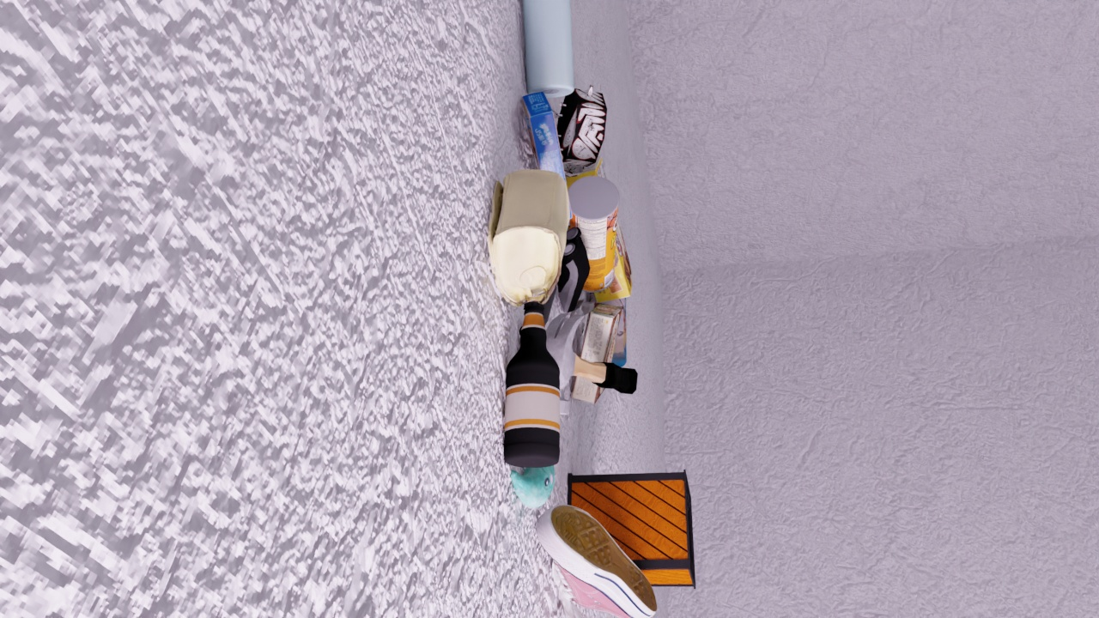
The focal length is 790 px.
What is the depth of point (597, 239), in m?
1.16
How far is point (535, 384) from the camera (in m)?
0.83
